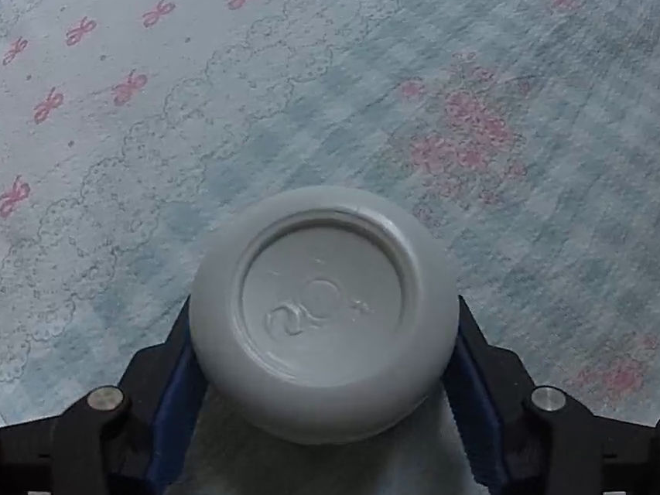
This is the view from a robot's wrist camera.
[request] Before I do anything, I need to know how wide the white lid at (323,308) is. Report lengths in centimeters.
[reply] Roughly 5.4 cm.
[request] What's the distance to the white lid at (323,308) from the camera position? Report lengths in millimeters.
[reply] Roughly 89 mm.
